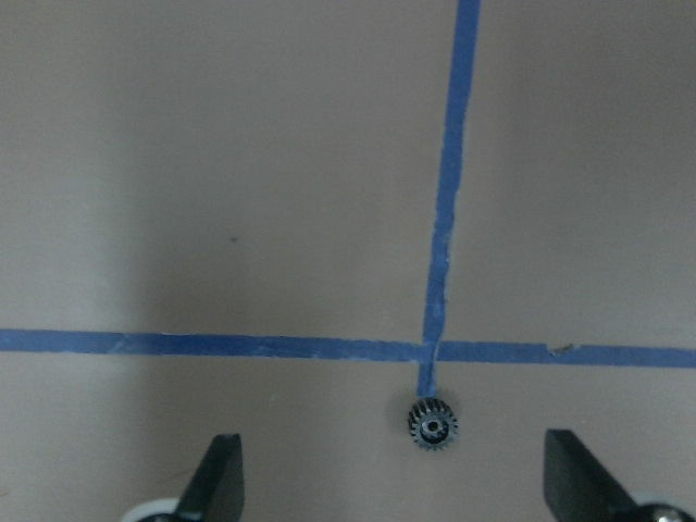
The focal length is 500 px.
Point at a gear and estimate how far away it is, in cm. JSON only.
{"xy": [433, 426], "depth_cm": 23.6}
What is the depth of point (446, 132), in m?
0.220
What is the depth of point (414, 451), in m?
0.240
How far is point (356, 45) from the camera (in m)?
0.213
